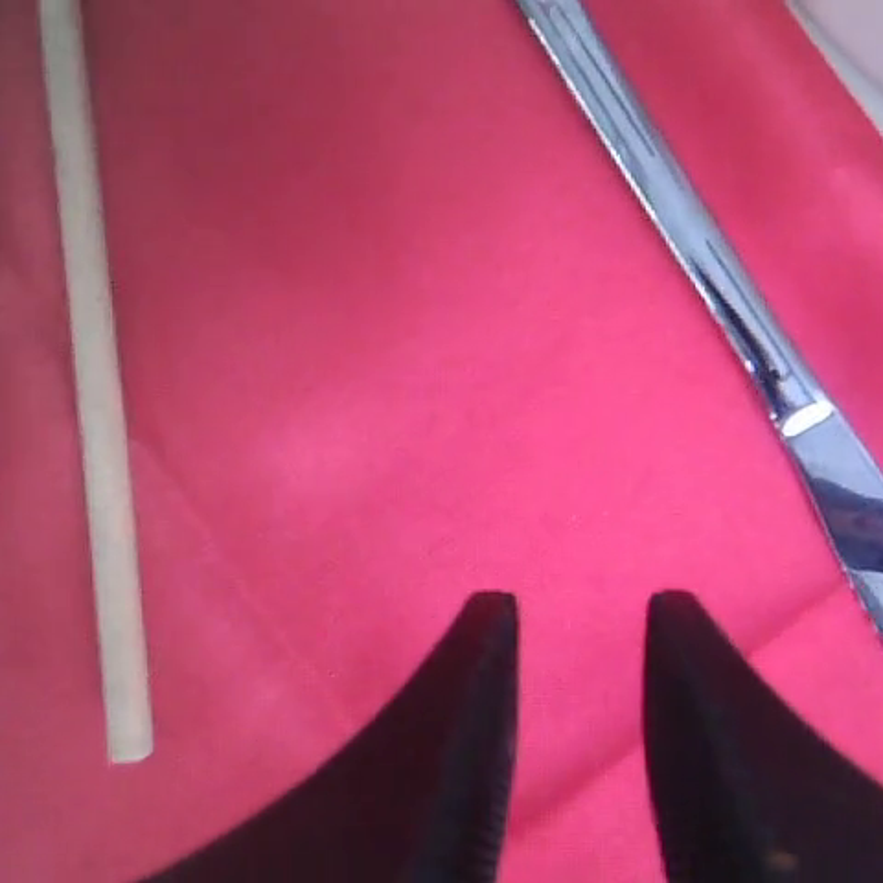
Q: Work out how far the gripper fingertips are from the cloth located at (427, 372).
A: 69 mm
